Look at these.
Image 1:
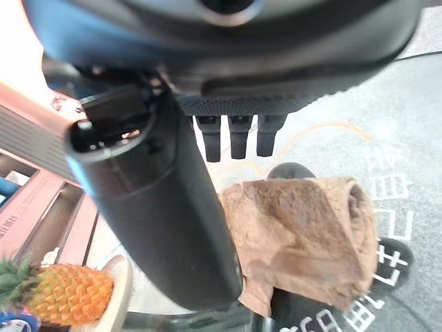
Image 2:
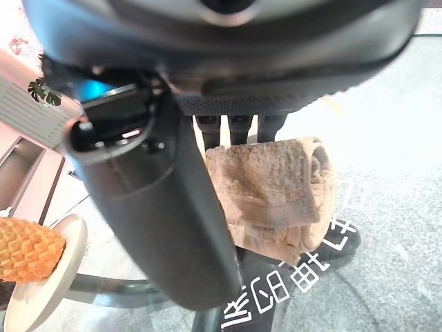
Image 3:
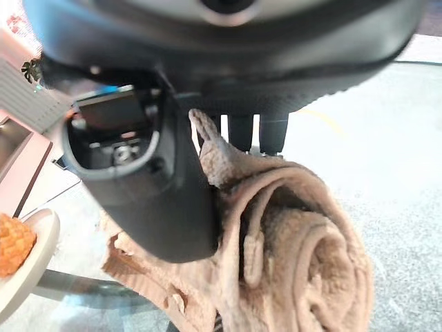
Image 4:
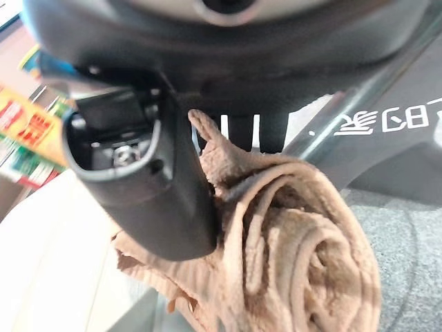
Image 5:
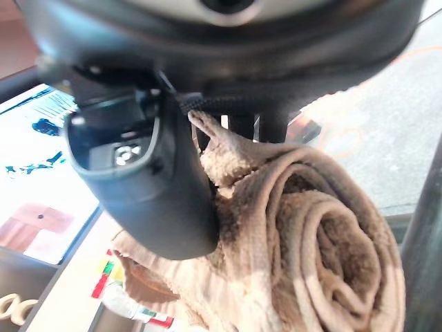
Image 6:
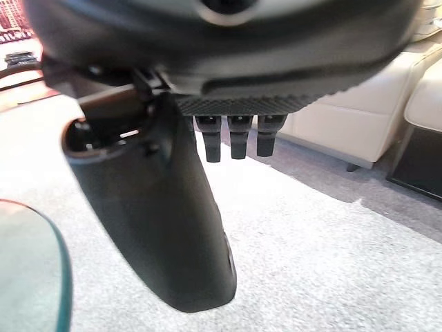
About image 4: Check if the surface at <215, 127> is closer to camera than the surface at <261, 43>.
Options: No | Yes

No

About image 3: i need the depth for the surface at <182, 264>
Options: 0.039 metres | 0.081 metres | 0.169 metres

0.081 metres

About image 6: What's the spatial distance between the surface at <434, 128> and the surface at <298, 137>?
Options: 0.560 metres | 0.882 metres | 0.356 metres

0.356 metres

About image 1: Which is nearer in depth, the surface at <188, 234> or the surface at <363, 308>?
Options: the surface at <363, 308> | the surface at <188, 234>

the surface at <188, 234>

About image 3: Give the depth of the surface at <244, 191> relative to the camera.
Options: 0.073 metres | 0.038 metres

0.073 metres

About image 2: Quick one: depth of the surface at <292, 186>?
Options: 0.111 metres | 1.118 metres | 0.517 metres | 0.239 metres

0.111 metres

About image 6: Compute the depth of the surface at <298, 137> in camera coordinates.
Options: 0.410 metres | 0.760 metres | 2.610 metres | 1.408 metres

0.760 metres

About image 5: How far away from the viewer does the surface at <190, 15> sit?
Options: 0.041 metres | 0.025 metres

0.041 metres

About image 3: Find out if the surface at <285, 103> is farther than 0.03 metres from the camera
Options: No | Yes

Yes

